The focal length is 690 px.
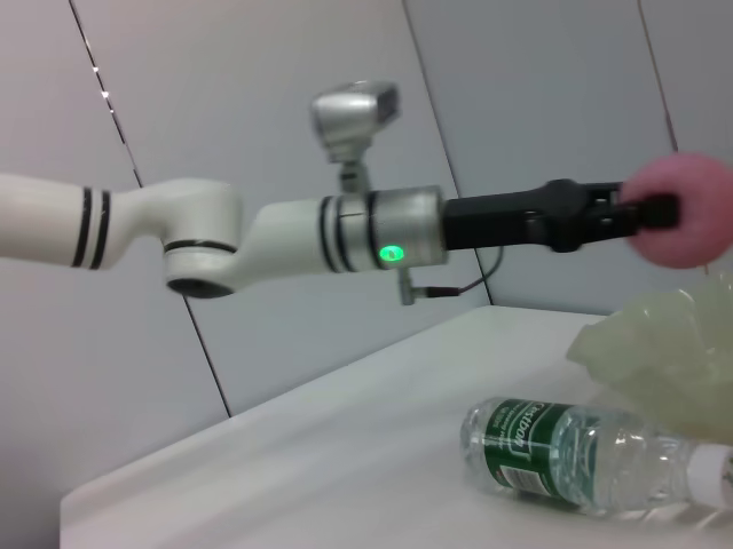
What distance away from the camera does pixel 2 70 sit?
0.749 metres

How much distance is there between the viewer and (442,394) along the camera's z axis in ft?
2.298

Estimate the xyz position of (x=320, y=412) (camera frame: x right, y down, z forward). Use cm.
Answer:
(-6.0, 15.1, 76.6)

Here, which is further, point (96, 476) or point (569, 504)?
point (96, 476)

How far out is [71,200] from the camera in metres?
0.497

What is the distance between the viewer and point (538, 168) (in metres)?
0.796

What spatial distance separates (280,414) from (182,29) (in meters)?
0.467

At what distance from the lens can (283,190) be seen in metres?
0.877

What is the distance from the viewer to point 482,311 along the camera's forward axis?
969mm

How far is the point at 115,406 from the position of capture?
2.636 feet

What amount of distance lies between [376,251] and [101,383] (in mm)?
473

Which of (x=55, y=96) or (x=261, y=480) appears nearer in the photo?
(x=261, y=480)

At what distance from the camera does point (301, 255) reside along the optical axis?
1.586 ft

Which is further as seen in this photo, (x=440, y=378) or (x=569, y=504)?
(x=440, y=378)

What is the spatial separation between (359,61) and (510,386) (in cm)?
48.4

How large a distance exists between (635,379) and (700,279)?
230 millimetres

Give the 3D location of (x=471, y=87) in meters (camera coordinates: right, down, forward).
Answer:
(0.119, -0.233, 0.857)
